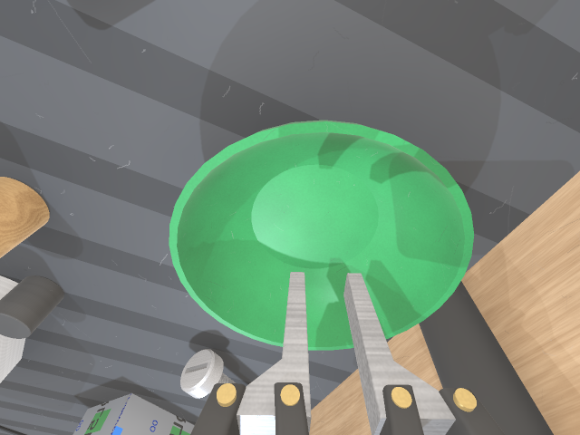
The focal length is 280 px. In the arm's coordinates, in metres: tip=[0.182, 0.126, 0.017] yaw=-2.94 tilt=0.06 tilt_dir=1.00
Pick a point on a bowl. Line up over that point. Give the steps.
Bowl: at (320, 230)
Where the gripper would land: (321, 227)
Gap right in the image ~ 0.000 m
Gap up in the image ~ -0.002 m
Image right, in the arm's axes = (cos(yaw), sin(yaw)) = (cos(-2.94), sin(-2.94)) = (-0.980, -0.200)
Image up, in the arm's axes = (-sin(yaw), cos(yaw)) = (0.200, -0.980)
Move = gap right * image right + gap up * image up = 0.000 * (-0.980, -0.200) + (-0.002) * (0.200, -0.980) = (0.000, 0.002) m
Target = tip + move = (0.182, 0.126) + (0.000, 0.002) = (0.182, 0.128) m
Length of the move = sqrt(0.000**2 + 0.002**2) = 0.002 m
Lined up before moving (within 0.02 m)? 0.002 < 0.02, so yes
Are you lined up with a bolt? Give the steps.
Bolt: at (203, 373)
Where the gripper would land: (321, 227)
Gap right in the image ~ -0.074 m
Gap up in the image ~ -0.118 m
Image right, in the arm's axes = (cos(yaw), sin(yaw)) = (cos(-2.94), sin(-2.94)) = (-0.980, -0.200)
Image up, in the arm's axes = (-sin(yaw), cos(yaw)) = (0.200, -0.980)
Move = gap right * image right + gap up * image up = -0.074 * (-0.980, -0.200) + (-0.118) * (0.200, -0.980) = (0.049, 0.130) m
Target = tip + move = (0.182, 0.126) + (0.049, 0.130) = (0.231, 0.256) m
Length of the move = sqrt(0.049**2 + 0.130**2) = 0.139 m
Lined up (within 0.02 m)? 0.139 >= 0.02, so no
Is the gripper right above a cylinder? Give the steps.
Cylinder: at (28, 305)
Where the gripper would land: (321, 227)
Gap right in the image ~ -0.167 m
Gap up in the image ~ -0.054 m
Image right, in the arm's axes = (cos(yaw), sin(yaw)) = (cos(-2.94), sin(-2.94)) = (-0.980, -0.200)
Image up, in the arm's axes = (-sin(yaw), cos(yaw)) = (0.200, -0.980)
Move = gap right * image right + gap up * image up = -0.167 * (-0.980, -0.200) + (-0.054) * (0.200, -0.980) = (0.153, 0.086) m
Target = tip + move = (0.182, 0.126) + (0.153, 0.086) = (0.335, 0.212) m
Length of the move = sqrt(0.153**2 + 0.086**2) = 0.176 m
Lined up (within 0.02 m)? 0.176 >= 0.02, so no
